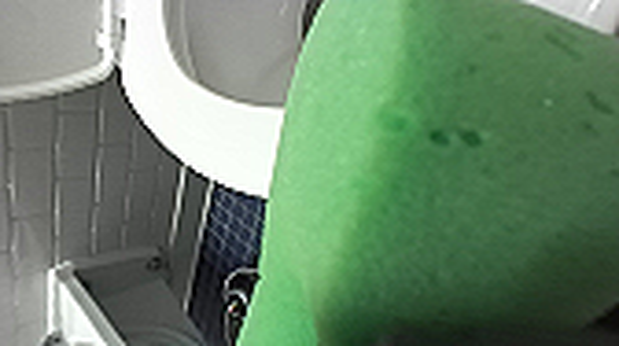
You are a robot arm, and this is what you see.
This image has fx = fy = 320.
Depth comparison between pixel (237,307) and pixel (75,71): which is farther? Pixel (237,307), I'd say.
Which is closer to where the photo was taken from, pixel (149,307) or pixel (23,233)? Pixel (23,233) is closest.
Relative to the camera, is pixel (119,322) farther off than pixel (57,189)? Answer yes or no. yes
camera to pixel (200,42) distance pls That's 425mm.
